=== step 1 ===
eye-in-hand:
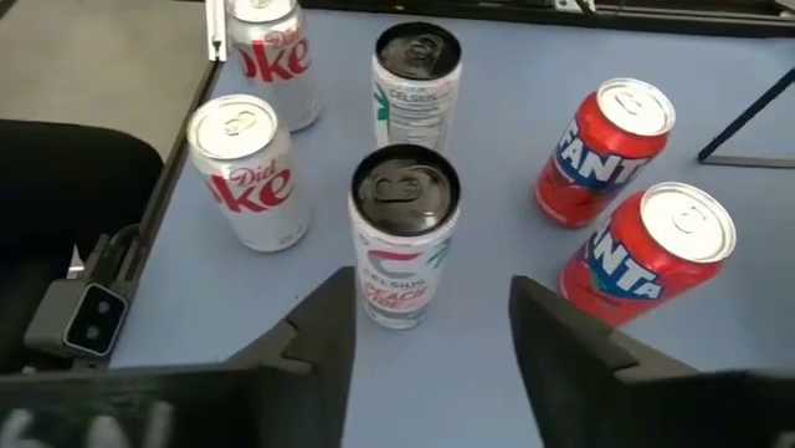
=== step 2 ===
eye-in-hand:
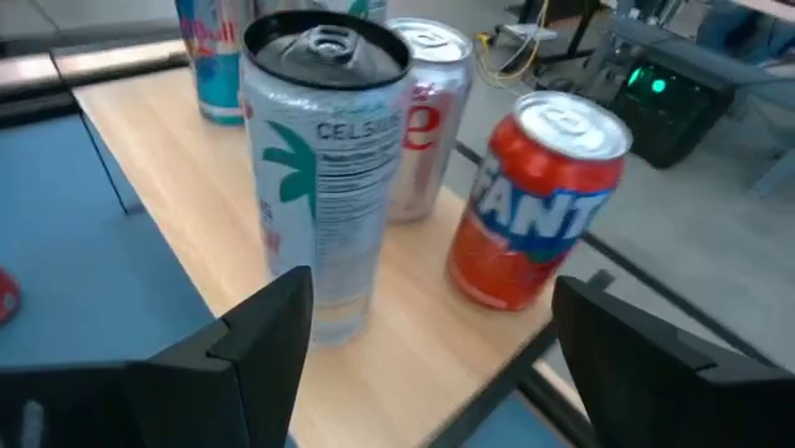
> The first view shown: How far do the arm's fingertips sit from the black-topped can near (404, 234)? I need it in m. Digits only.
0.080
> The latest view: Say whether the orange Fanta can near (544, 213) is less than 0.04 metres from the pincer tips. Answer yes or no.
No.
